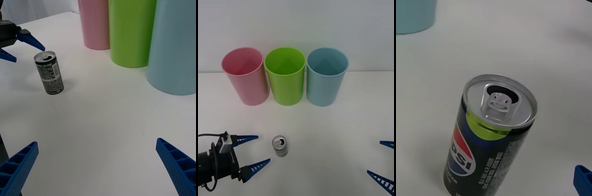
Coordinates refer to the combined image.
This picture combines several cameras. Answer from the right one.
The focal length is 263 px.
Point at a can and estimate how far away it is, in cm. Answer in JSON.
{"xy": [489, 140], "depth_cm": 16.8}
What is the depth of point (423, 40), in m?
0.41
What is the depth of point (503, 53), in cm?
42.8
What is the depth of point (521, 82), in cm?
37.7
